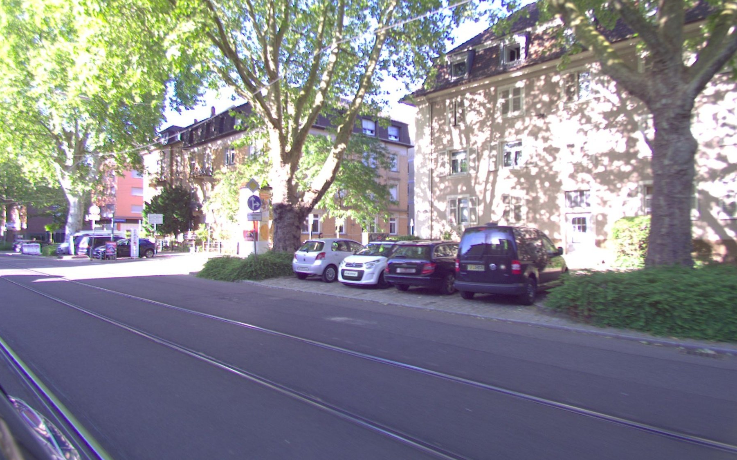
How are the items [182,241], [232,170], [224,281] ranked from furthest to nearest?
1. [182,241]
2. [232,170]
3. [224,281]

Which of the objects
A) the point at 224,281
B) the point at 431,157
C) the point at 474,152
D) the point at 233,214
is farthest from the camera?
the point at 233,214

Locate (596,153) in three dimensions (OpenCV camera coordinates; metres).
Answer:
(10.93, -3.55, 19.43)

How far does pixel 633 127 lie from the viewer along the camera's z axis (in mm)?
18532

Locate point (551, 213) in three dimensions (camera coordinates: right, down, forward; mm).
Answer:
(9365, -847, 20843)

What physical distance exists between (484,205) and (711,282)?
16.6 m

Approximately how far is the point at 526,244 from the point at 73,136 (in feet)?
145

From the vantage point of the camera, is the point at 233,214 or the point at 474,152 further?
the point at 233,214

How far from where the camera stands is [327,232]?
40041 millimetres

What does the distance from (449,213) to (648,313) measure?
1803cm

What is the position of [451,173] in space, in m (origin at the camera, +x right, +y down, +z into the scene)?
(5.11, -3.41, 25.00)

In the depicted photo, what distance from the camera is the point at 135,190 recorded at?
2634 inches

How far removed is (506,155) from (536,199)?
3176 millimetres

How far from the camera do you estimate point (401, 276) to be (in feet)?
35.7

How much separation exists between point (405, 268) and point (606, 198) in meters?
13.5

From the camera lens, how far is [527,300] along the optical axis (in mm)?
9002

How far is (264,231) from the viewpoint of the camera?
66.1 feet

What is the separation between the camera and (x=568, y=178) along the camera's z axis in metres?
20.3

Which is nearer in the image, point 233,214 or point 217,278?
point 217,278

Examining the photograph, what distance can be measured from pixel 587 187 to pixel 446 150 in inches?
328

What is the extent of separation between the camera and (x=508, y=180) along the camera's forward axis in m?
22.3

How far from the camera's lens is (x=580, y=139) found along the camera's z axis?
19965mm

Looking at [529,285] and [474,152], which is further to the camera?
[474,152]
